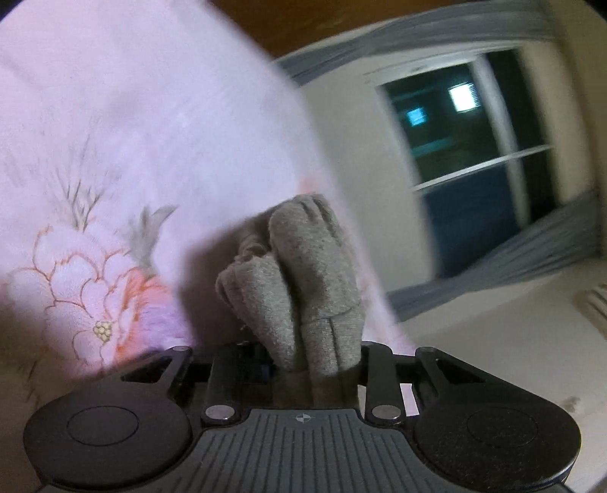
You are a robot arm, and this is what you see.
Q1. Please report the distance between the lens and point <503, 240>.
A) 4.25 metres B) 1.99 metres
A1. B

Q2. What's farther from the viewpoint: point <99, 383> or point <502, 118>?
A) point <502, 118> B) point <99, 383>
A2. A

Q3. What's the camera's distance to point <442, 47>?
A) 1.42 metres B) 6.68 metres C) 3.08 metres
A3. A

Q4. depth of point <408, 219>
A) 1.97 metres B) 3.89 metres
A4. A

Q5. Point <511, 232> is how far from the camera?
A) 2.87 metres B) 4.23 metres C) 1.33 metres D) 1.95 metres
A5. D

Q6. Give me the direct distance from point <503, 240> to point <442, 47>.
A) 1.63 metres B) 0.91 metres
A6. A

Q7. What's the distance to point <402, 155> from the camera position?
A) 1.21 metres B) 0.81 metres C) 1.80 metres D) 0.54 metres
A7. C

